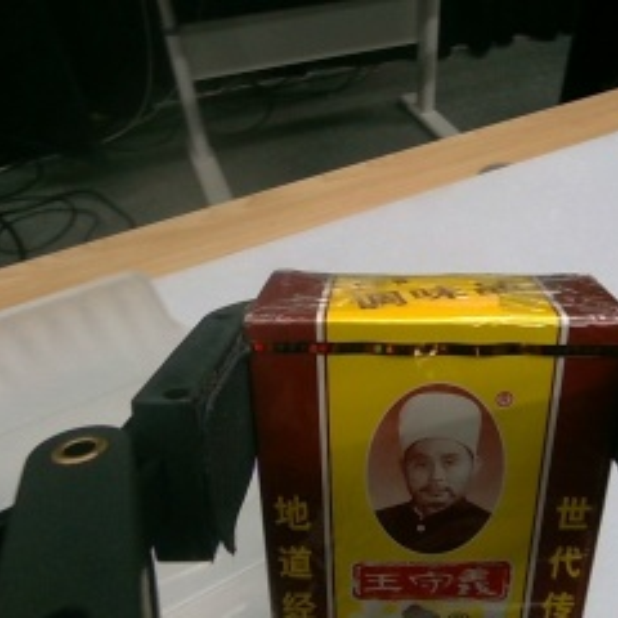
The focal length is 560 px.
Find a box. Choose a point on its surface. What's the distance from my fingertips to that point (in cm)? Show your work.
Where the fingertips would meet: at (423, 346), depth ≈ 11.4 cm
Box: at (439, 379), depth ≈ 8.0 cm
Forward = object depth - fingertip depth = 8.0 - 11.4 = -3.4 cm
Right of the fingertips ≈ -0.1 cm
Down from the fingertips ≈ 0.3 cm
Straight-line distance = sqrt(forward^2 + right^2 + down^2) = sqrt((-3.4)^2 + (-0.1)^2 + 0.3^2) = 3.4 cm
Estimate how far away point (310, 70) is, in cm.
184.0
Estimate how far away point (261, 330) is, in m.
0.078
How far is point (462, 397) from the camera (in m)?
0.081
